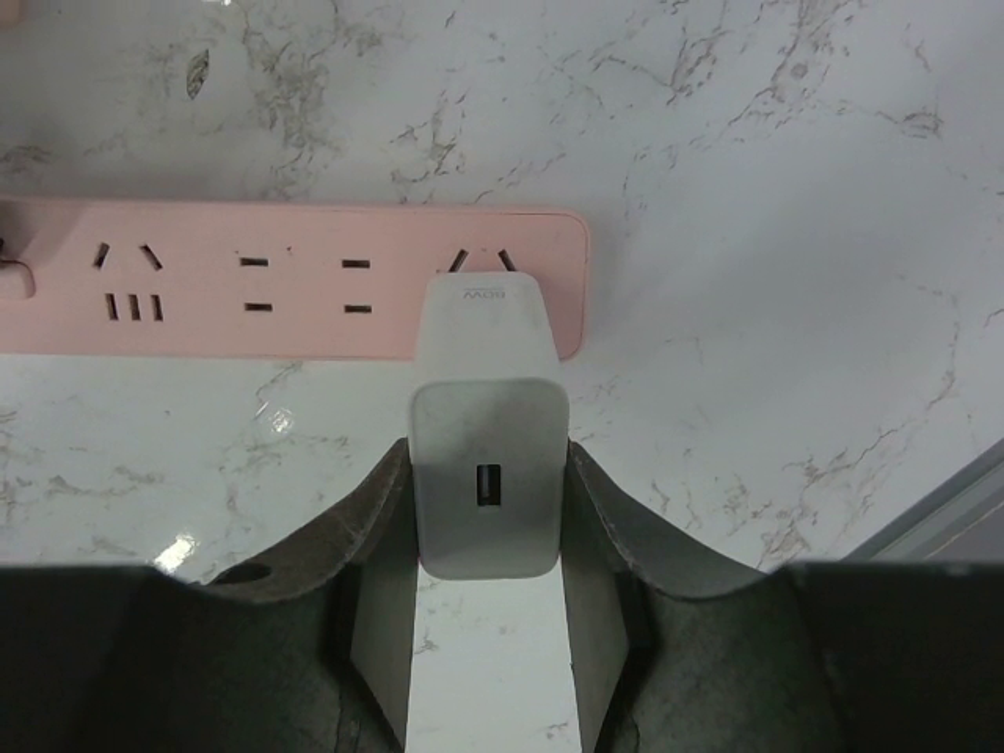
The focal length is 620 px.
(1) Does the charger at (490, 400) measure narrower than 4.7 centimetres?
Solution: yes
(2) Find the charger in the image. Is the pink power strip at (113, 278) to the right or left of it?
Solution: left
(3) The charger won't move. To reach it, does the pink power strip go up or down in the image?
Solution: down
